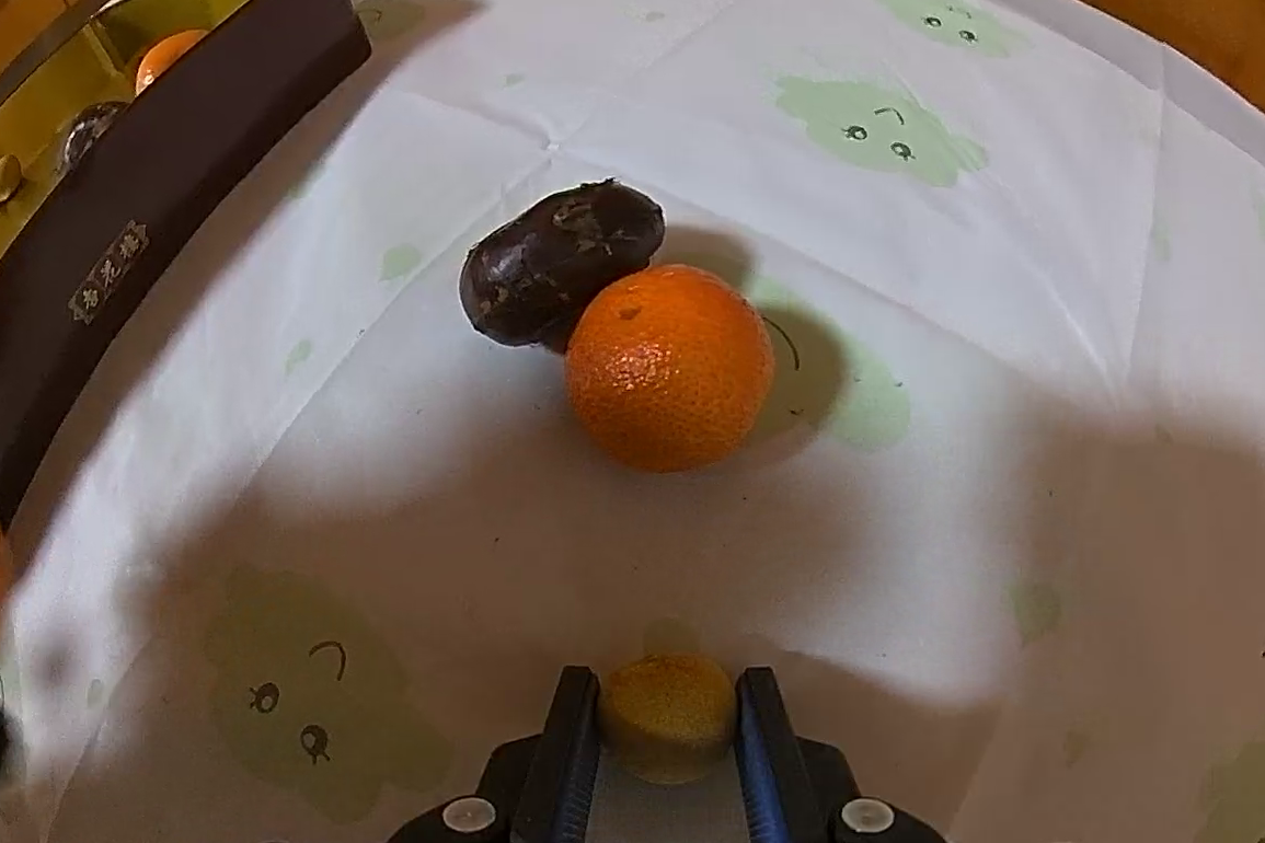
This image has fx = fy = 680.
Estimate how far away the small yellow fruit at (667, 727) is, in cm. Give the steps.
Real size ≈ 2.3 cm
Endpoints: (667, 651), (667, 785)
Apparent size = 785 − 651 = 134 px
Depth = focal length × real size / apparent size = 680 × 2.3 / 134 = 11.7 cm
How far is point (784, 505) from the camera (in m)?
0.136
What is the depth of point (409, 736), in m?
0.121
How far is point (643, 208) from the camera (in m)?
0.128
